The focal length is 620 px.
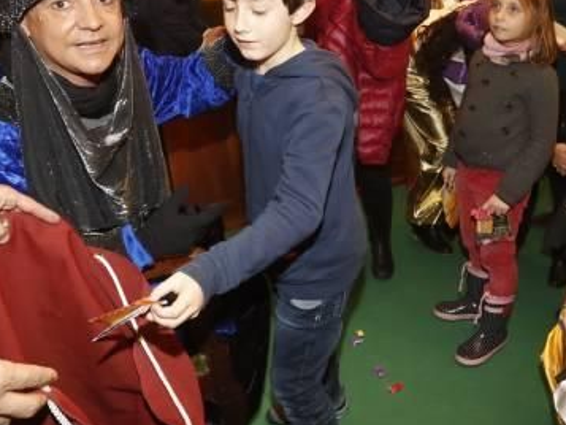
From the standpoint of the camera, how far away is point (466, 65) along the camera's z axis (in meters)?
3.03

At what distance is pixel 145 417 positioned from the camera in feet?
4.61

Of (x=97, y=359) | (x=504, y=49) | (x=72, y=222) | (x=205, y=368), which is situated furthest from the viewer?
(x=504, y=49)

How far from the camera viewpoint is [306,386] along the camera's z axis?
1.73 m

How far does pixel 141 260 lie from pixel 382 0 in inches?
58.8

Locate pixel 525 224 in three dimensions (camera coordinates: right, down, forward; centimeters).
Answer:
(138, 6, 342)

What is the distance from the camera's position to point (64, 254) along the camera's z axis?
51.1 inches

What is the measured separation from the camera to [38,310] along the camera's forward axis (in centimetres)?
134

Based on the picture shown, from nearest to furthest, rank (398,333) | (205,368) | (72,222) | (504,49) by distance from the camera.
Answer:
(72,222) < (205,368) < (504,49) < (398,333)

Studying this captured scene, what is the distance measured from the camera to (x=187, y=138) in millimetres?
3219

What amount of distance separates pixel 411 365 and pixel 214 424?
37.9 inches

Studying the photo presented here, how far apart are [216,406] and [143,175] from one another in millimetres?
799

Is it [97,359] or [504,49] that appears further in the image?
[504,49]

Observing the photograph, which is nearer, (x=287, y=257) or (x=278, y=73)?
(x=278, y=73)

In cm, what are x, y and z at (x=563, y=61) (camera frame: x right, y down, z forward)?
(140, -75, 290)

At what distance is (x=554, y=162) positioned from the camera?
2.99 m

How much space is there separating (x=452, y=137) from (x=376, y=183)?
499 mm

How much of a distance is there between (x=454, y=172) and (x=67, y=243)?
1.90 m

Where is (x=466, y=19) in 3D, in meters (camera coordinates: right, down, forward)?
(0.87, -0.91, 2.77)

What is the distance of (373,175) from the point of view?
3004 mm

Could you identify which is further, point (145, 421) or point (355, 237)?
point (355, 237)

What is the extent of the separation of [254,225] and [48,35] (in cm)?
68

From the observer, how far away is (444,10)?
329 centimetres
